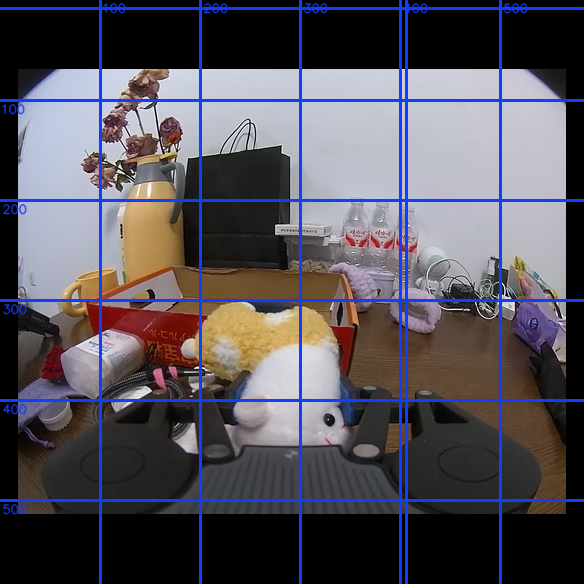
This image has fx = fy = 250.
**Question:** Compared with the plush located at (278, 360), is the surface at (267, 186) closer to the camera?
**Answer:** No.

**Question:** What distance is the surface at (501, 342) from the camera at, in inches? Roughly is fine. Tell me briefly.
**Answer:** That's 14 inches.

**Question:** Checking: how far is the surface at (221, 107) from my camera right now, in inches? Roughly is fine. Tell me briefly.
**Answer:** Around 21 inches.

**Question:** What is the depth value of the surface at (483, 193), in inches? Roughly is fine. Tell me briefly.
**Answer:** 19 inches from the camera.

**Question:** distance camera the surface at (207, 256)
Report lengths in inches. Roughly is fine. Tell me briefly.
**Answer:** The surface at (207, 256) sits about 23 inches away.

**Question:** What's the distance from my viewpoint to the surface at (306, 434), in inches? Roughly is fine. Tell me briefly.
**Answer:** Maybe 4 inches.

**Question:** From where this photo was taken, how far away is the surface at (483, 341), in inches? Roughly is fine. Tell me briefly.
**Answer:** 14 inches from the camera.

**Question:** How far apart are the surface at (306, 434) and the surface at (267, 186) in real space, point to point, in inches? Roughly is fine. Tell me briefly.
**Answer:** Close to 20 inches.

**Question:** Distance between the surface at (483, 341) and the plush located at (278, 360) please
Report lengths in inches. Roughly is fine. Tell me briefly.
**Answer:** ~16 inches

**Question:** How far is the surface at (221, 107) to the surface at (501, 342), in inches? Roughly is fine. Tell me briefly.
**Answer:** approx 35 inches

